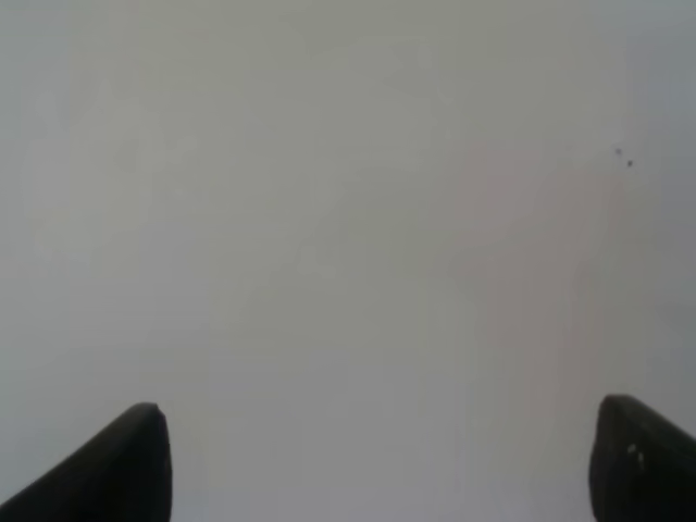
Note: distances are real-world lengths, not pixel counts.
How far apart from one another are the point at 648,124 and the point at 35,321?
33.1 cm

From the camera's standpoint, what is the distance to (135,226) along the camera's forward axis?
0.34 m

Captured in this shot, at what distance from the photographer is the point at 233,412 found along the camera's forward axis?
35.3 cm

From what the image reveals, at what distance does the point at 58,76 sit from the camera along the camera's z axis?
32.7cm

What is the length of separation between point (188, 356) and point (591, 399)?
21.7 centimetres

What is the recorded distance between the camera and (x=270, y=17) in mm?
327

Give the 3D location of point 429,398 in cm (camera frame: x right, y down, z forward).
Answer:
(4.0, 7.2, 35.6)

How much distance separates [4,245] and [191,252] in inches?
3.66

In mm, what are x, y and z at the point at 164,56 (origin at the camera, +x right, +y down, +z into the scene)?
(-93, -103, 327)

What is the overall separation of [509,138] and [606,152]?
0.05m

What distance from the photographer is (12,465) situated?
0.35 m

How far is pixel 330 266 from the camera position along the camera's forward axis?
34.4 centimetres

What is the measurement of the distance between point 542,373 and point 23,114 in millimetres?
297

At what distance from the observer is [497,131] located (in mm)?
339

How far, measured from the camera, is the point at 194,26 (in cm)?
32.6

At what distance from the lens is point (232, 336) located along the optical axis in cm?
34.8

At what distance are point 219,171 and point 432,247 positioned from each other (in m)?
0.12

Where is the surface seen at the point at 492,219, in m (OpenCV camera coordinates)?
(0.072, -0.024, 0.344)
